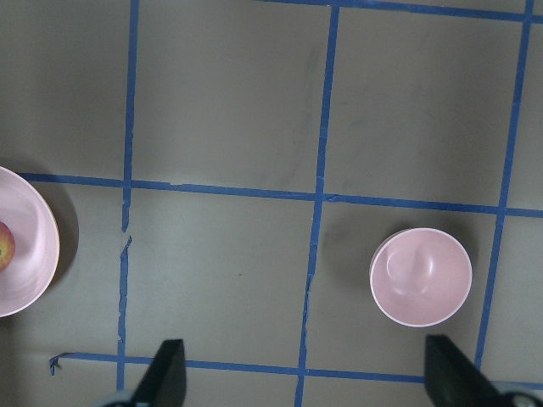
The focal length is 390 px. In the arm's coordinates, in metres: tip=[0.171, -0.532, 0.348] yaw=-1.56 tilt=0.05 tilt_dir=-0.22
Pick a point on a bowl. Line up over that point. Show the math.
Bowl: pixel (421, 266)
Where the gripper would land: (282, 234)
Gap right in the image ≈ 0.179 m
Gap up in the image ≈ -0.047 m
Image right, in the arm's axes = (cos(yaw), sin(yaw)) = (cos(-1.56), sin(-1.56)) = (0.011, -1.000)
Image up, in the arm's axes = (-sin(yaw), cos(yaw)) = (1.000, 0.011)
Move = gap right · image right + gap up · image up = 0.179 · (0.011, -1.000) + (-0.047) · (1.000, 0.011) = (-0.045, -0.180) m
Goal = tip + move = (0.171, -0.532) + (-0.045, -0.180) = (0.126, -0.712) m
Distance to move = √((-0.045)² + (-0.180)²) = 0.186 m
Lined up before the move (within 0.02 m)? 0.186 ≥ 0.02, so no
